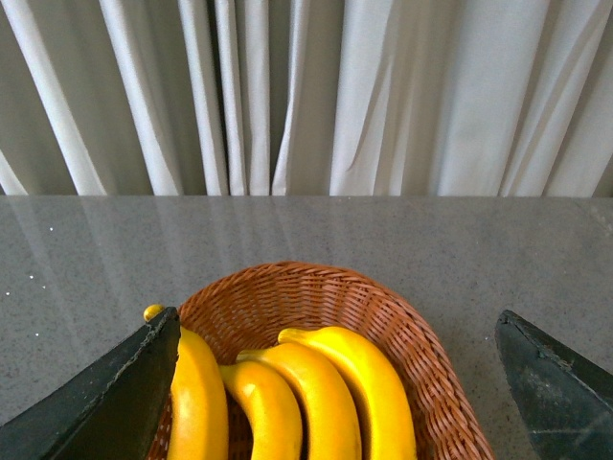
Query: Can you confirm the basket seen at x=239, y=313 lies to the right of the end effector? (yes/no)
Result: No.
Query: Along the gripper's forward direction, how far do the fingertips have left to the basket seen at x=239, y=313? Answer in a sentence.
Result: Ignoring sideways offset, the basket seen at x=239, y=313 is ahead of the fingertips along the gripper's axis by 21.3cm.
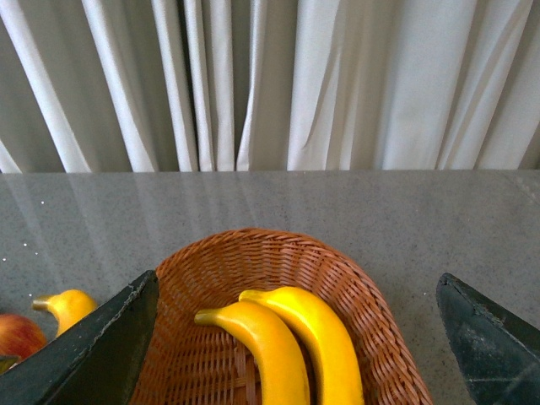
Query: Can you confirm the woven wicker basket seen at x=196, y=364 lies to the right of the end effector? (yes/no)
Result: No.
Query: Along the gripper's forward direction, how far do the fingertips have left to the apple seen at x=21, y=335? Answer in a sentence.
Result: Ignoring sideways offset, the apple seen at x=21, y=335 is ahead of the fingertips along the gripper's axis by 11.7cm.
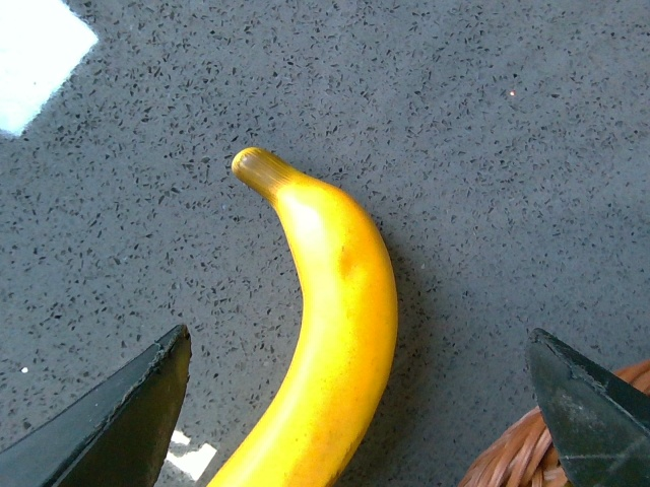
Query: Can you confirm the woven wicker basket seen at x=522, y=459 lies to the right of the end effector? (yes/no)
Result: Yes.
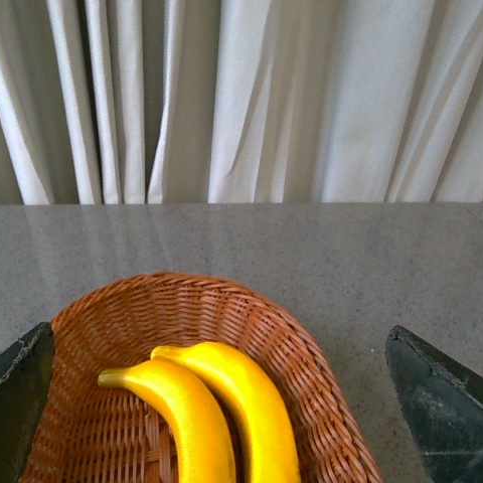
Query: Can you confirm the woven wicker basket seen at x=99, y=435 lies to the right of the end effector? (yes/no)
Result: No.
